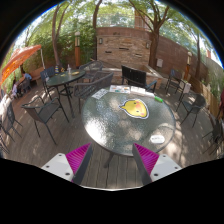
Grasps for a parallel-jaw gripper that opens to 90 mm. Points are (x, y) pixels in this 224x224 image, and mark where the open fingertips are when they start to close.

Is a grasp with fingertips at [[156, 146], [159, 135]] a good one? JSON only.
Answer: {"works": true}

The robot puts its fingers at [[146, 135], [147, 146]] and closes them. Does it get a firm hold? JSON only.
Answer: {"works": false, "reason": "misses"}

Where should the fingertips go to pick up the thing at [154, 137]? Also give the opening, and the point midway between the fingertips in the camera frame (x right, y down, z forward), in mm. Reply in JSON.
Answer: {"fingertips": [[156, 134], [157, 146]], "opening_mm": 89, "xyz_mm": [273, 175, 462]}

